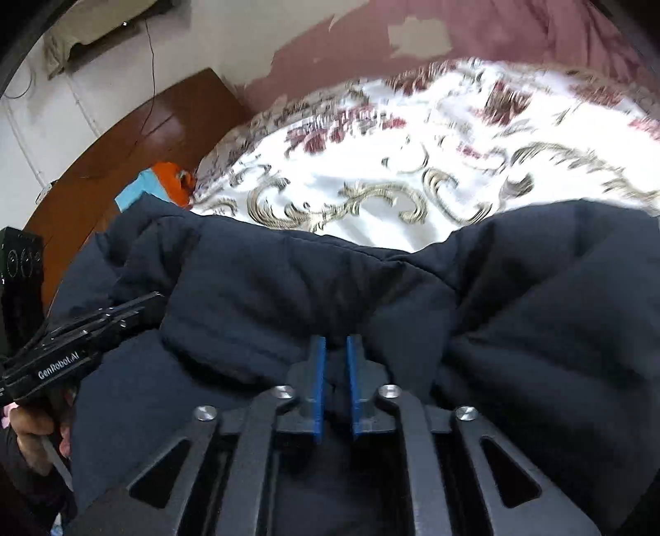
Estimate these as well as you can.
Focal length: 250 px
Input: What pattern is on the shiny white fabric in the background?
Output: It has dark red flowers and gold-brown curling scrolls.
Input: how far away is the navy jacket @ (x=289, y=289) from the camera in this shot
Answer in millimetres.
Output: 127
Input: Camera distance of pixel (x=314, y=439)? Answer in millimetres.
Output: 60
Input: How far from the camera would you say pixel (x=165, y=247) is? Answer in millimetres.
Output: 155
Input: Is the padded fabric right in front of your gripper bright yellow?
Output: No, the padded fabric in front of the gripper is a dark navy or black colour.
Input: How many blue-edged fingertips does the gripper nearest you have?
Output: Two fingertips.
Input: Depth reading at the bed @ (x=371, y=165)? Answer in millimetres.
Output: 210
